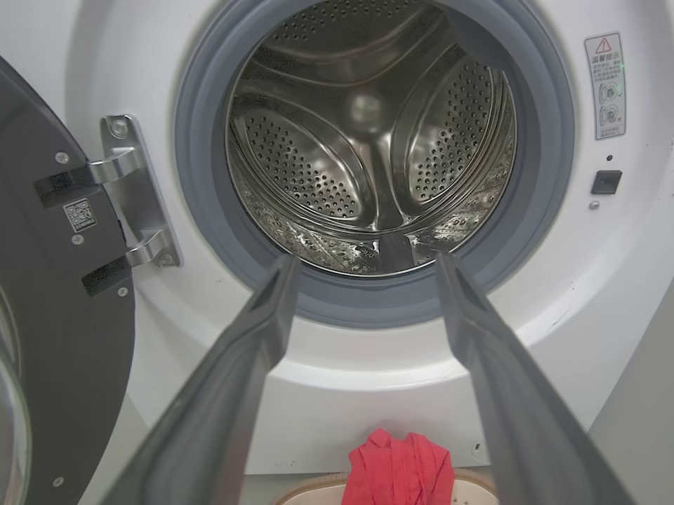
<question>How far back from the lens is the clothes at pixel [401, 466]? Tell me briefly.</question>
<answer>Somewhere near 39.5cm.</answer>
<question>How far back from the lens is the drum at pixel [376, 139]? Tell me briefly.</question>
<answer>Somewhere near 64.4cm.</answer>
<question>How far back from the lens is the spot at [395, 95]? Tell me briefly.</question>
<answer>Somewhere near 60.2cm.</answer>
<question>How far back from the lens is the spot at [232, 245]? Tell me briefly.</question>
<answer>Somewhere near 34.4cm.</answer>
<question>How far back from the lens is the spot at [656, 347]? Tell me briefly.</question>
<answer>Somewhere near 68.5cm.</answer>
<question>How far back from the lens is the spot at [28, 351]? Tell me briefly.</question>
<answer>Somewhere near 24.8cm.</answer>
